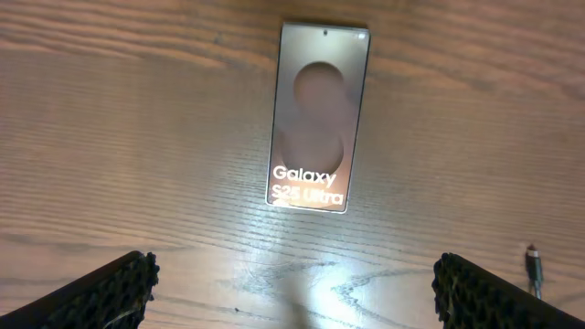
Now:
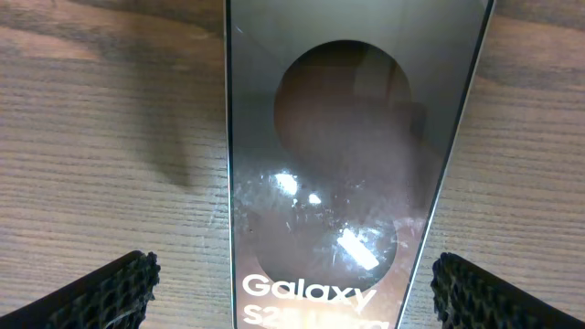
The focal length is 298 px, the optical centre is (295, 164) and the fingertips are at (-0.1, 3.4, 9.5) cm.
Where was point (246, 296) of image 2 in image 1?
[274, 179]
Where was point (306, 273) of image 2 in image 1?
[303, 165]
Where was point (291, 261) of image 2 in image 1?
[296, 158]
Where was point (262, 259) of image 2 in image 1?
[284, 156]
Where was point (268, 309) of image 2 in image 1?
[284, 187]
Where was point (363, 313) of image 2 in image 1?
[330, 188]
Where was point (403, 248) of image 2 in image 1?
[346, 150]
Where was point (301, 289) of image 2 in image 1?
[300, 174]
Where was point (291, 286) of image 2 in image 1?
[296, 172]
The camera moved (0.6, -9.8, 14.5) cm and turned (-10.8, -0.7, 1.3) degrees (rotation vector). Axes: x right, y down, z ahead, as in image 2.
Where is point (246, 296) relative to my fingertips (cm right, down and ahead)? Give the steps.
Match in image 1: (274, 179)
Lens distortion: small
Without the rotation = (274, 179) rotated by (10.8, 0.7, -1.3) degrees = (277, 123)
Parallax in y = 123 - 296 = -173 px
Pixels from centre = 123 - 164 = -41 px
Depth = (focal length * move down - pixels from centre * move ahead) / parallax = (298 * (-9.8) - (-41) * 14.5) / (-173) = (-2920.4 - (-594.5)) / (-173) = -2325.9 / (-173) = 13.4 cm
Right of the camera = (x - centre x) * depth / focal length = (246 - 295) * 13.4 / 298 = -2.2 cm
Down from the camera = (y - centre y) * depth / focal length = (296 - 164) * 13.4 / 298 = 5.9 cm
Offset = (right, down, depth) - fingertips = (-2.2, 5.9, 13.4) - (-0.1, 3.4, 9.5) = (-2.1, 2.5, 3.9) cm
Would closing now pinch that exact spot? no
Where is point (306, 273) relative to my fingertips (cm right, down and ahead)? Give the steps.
Match in image 1: (303, 165)
Lens distortion: small
Without the rotation = (303, 165) rotated by (10.8, 0.7, -1.3) degrees = (306, 108)
Parallax in y = 108 - 273 = -165 px
Pixels from centre = 108 - 164 = -56 px
Depth = (focal length * move down - pixels from centre * move ahead) / parallax = (298 * (-9.8) - (-56) * 14.5) / (-165) = (-2920.4 - (-812)) / (-165) = -2108.4 / (-165) = 12.8 cm
Right of the camera = (x - centre x) * depth / focal length = (306 - 295) * 12.8 / 298 = 0.5 cm
Down from the camera = (y - centre y) * depth / focal length = (273 - 164) * 12.8 / 298 = 4.7 cm
Offset = (right, down, depth) - fingertips = (0.5, 4.7, 12.8) - (-0.1, 3.4, 9.5) = (0.6, 1.3, 3.3) cm
Would closing now pinch that exact spot? no
